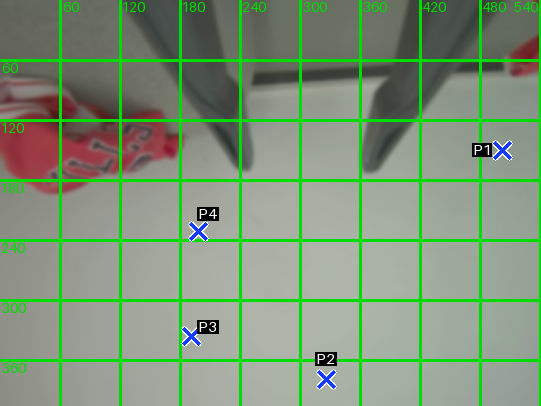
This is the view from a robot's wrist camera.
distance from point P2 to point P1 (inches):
28
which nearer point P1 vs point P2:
point P2
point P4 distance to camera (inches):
26
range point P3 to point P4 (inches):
9
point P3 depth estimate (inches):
24
